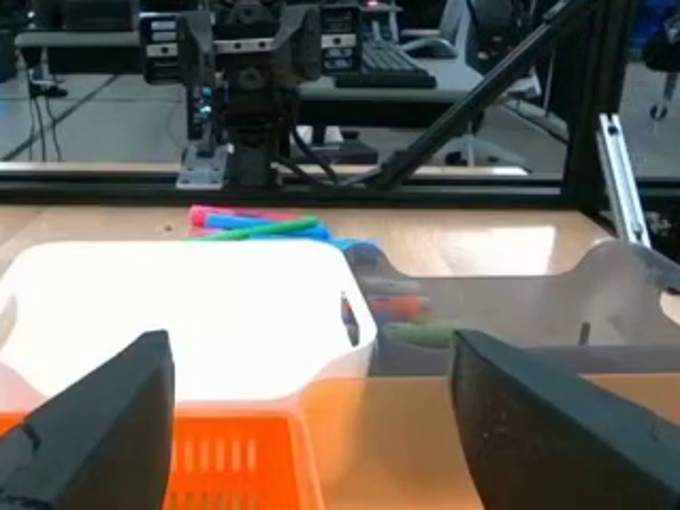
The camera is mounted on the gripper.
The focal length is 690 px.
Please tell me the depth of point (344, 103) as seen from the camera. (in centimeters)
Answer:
107
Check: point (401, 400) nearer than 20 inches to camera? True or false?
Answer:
true
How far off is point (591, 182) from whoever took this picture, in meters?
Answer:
0.77
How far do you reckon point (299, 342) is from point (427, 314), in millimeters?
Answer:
95
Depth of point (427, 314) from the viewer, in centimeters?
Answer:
46
